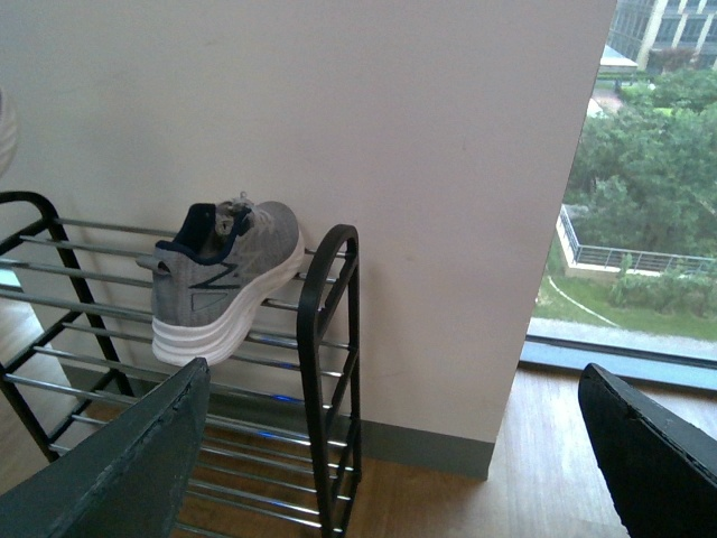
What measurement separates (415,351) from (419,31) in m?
0.42

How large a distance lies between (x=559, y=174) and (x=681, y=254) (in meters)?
0.71

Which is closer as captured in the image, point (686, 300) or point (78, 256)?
point (78, 256)

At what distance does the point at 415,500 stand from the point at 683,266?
0.79 m

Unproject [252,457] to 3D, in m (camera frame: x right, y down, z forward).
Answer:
(-0.213, 0.368, 0.891)

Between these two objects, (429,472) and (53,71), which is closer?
(53,71)

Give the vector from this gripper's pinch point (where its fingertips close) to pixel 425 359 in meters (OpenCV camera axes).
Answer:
(0.092, 0.106, 0.574)

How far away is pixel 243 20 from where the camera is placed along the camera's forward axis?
1.530 feet

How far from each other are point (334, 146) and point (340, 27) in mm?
123

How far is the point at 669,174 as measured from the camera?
2.883 ft

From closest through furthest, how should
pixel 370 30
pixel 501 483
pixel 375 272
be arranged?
1. pixel 370 30
2. pixel 375 272
3. pixel 501 483

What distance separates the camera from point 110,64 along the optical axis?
520 mm

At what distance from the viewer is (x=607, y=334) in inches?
45.87

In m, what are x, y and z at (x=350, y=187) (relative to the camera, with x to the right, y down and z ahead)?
(-0.011, -0.105, 0.544)

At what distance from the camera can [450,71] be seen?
0.46 metres

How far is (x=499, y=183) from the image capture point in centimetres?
50.8

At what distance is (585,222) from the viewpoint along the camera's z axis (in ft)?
3.27

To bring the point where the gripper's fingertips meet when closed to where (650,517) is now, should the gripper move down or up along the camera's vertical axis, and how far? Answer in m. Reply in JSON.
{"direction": "down", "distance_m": 0.021}

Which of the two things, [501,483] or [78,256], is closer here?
[78,256]

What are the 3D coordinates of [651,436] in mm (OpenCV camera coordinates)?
(51, 28, 77)

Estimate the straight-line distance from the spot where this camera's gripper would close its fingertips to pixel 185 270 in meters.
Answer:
0.34

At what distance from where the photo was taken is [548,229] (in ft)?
1.72

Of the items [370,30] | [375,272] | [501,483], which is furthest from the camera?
[501,483]

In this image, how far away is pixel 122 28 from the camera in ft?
1.62

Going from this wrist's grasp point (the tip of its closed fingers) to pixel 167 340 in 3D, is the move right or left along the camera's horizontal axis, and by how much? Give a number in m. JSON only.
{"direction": "left", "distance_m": 0.183}

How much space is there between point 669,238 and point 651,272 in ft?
0.33
